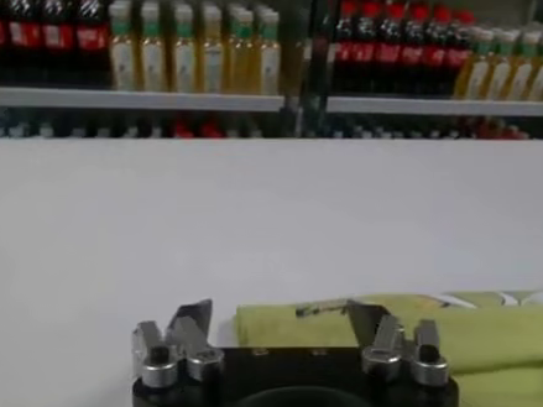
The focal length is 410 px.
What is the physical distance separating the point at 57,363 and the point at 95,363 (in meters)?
0.023

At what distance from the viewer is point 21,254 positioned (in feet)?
1.051

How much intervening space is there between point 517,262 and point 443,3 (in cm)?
131.3

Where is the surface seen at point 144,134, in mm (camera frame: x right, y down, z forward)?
(-369, -200, 1170)

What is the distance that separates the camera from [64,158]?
0.476 m

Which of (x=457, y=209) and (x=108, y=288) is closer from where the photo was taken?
(x=108, y=288)

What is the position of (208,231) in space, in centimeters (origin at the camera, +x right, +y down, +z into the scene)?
(-5.9, 2.6, 37.7)

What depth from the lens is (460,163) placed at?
589 mm

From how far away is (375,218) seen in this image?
43.1cm

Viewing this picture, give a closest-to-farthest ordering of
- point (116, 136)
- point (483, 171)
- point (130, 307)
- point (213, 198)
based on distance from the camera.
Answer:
1. point (130, 307)
2. point (213, 198)
3. point (483, 171)
4. point (116, 136)

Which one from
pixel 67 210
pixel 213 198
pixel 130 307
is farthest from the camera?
pixel 213 198

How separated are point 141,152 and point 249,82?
2.052 ft

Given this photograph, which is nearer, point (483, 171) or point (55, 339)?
point (55, 339)

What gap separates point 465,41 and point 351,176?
0.884m

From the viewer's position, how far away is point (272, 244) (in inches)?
14.57

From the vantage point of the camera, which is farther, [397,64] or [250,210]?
[397,64]

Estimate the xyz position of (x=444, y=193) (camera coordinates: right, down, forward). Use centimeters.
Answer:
(20.8, -1.2, 49.9)

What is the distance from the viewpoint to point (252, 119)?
4.238 ft

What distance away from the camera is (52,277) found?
0.300 meters

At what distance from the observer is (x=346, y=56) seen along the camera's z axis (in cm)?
110.2

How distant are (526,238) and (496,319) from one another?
18.0 centimetres

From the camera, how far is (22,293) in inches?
11.14

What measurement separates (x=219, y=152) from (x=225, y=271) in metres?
0.242
